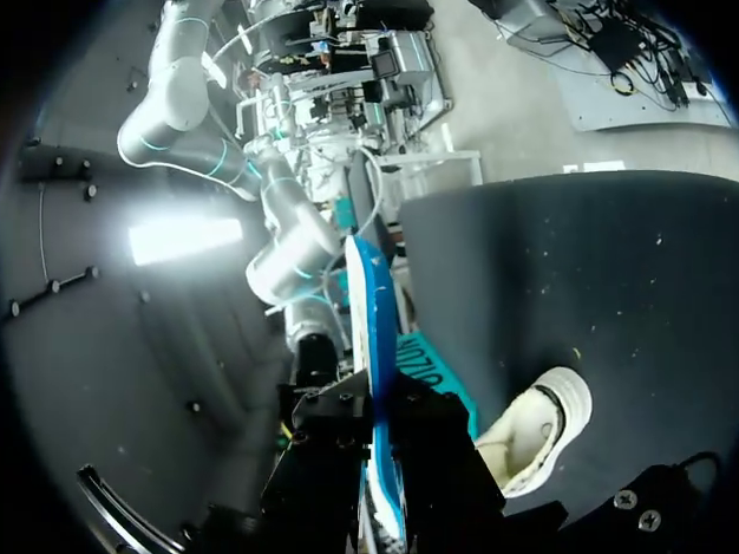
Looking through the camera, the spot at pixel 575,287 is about 17 centimetres away.
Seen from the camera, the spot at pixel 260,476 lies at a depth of 208 centimetres.
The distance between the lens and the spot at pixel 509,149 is 102 centimetres.
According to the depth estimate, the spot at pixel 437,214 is 46 centimetres from the camera.
